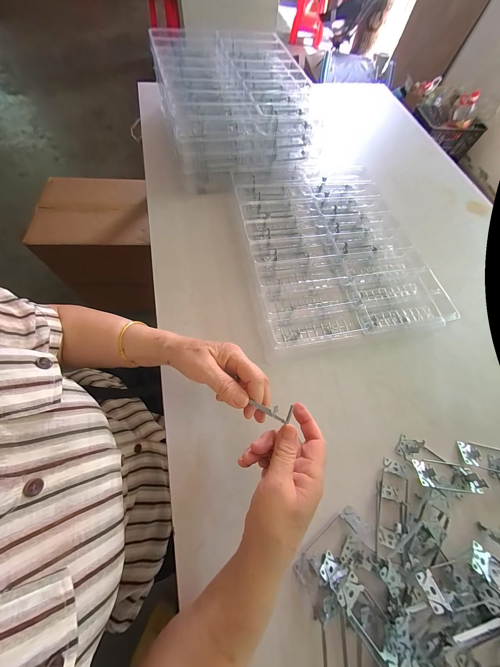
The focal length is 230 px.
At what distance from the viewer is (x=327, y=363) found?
1.339 ft

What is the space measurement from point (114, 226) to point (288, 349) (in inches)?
31.82

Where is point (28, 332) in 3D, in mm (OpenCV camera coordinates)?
(-259, -1, 269)

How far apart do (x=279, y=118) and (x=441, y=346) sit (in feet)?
1.849

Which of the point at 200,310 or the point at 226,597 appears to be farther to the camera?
the point at 200,310

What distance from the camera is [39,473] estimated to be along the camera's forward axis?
19.0cm

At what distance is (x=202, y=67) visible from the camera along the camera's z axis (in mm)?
510

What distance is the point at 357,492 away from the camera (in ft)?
1.084

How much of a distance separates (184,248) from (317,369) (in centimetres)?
37.8

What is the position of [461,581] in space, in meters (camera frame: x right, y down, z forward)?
(0.264, 0.311, 0.288)

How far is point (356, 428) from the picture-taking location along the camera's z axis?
14.51 inches

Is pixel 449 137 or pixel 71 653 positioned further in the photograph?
pixel 449 137

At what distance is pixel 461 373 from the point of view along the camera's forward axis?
417 mm

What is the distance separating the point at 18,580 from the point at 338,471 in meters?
0.344

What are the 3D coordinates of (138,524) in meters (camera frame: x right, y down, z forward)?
(-0.162, 0.277, 0.334)

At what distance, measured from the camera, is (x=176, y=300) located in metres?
0.451

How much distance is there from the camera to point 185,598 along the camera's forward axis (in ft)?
0.877

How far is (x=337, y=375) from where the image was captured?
0.402m

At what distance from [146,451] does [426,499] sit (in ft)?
1.352

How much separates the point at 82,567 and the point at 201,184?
63.8cm

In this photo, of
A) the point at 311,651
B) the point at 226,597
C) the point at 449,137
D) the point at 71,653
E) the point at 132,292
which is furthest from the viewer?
the point at 449,137

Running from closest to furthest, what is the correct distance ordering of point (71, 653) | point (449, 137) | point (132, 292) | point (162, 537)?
point (71, 653) < point (162, 537) < point (132, 292) < point (449, 137)
